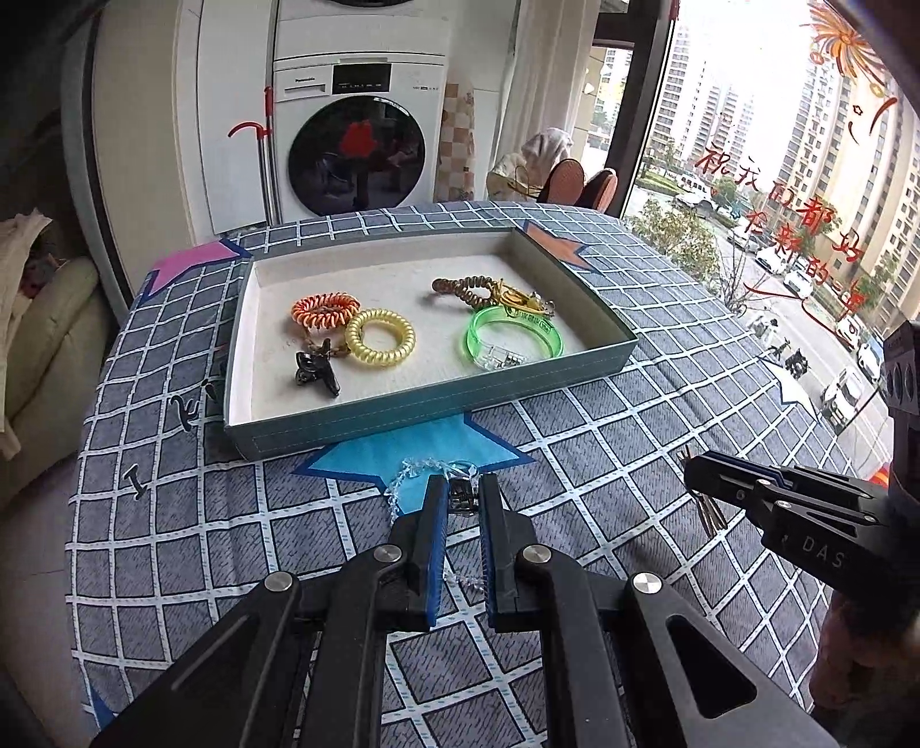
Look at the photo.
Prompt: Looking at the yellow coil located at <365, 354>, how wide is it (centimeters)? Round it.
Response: 5 centimeters

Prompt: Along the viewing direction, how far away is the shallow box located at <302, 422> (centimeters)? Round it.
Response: 18 centimeters, roughly.

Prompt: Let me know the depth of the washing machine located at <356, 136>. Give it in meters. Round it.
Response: Roughly 0.93 meters from the viewpoint.

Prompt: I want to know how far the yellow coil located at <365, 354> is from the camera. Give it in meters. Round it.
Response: It's roughly 0.24 meters from the lens.

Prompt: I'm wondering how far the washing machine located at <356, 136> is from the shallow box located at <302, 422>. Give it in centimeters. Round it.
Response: They're about 120 centimeters apart.

